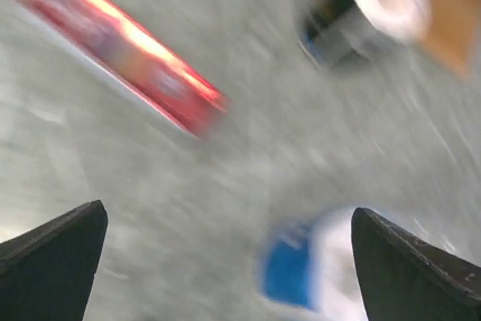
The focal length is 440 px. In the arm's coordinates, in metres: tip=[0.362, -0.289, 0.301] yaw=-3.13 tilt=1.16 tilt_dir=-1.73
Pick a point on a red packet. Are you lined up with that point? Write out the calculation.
Red packet: at (127, 54)
Going straight down, the gripper lands at: (128, 251)
Error right in the image ≈ -0.019 m
Error up in the image ≈ 0.174 m
Image right, in the arm's axes = (cos(yaw), sin(yaw)) = (cos(-3.13), sin(-3.13)) = (-1.000, -0.012)
Image up, in the arm's axes = (-sin(yaw), cos(yaw)) = (0.012, -1.000)
Move = error right × image right + error up × image up = -0.019 × (-1.000, -0.012) + 0.174 × (0.012, -1.000) = (0.021, -0.174) m
Target = tip + move = (0.362, -0.289) + (0.021, -0.174) = (0.383, -0.463) m
Length of the move = √(0.021² + (-0.174)²) = 0.175 m
Lined up (within 0.02 m)? 0.175 ≥ 0.02, so no
